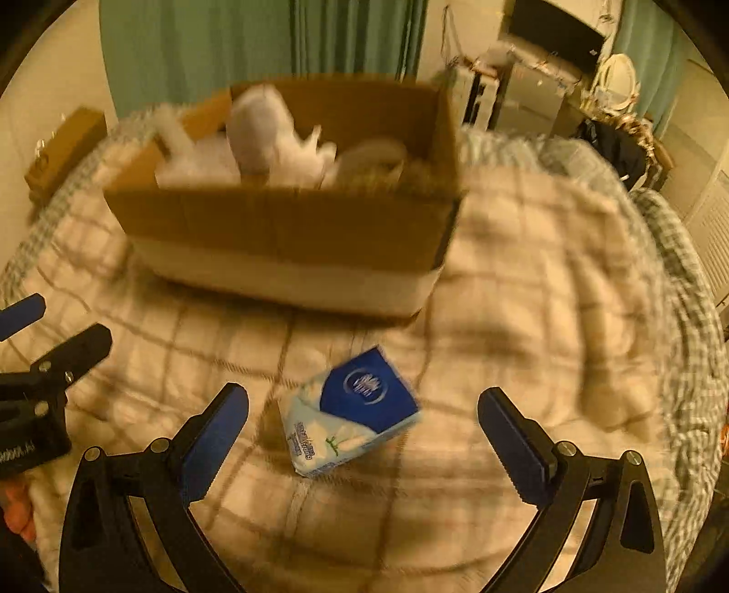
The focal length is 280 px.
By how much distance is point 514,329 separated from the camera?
6.58 inches

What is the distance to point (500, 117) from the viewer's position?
1308 millimetres

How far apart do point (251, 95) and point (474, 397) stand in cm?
29.2

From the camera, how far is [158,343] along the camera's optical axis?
6.86 inches

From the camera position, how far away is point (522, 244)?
20.2cm

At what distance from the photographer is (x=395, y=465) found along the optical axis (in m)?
0.13

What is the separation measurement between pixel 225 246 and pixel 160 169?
0.388ft

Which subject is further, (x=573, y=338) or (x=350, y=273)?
(x=573, y=338)

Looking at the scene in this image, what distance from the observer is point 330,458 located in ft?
0.41

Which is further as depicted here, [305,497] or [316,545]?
[305,497]

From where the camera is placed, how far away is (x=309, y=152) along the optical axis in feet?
0.66

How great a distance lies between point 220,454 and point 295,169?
0.650ft

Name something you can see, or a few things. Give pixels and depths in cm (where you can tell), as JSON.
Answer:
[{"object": "dark screen", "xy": [551, 32]}, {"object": "checked blanket", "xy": [523, 319], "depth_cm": 17.1}, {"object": "open cardboard box", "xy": [291, 232], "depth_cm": 11.9}]

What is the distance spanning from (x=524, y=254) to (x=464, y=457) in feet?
0.52

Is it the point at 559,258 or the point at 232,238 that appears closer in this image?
the point at 232,238

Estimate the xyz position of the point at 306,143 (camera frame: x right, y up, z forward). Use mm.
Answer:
(-48, 136, 204)

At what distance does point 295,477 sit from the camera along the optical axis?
0.13 meters

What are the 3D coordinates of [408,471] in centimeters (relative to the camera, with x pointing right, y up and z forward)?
(2.3, -8.5, 12.5)
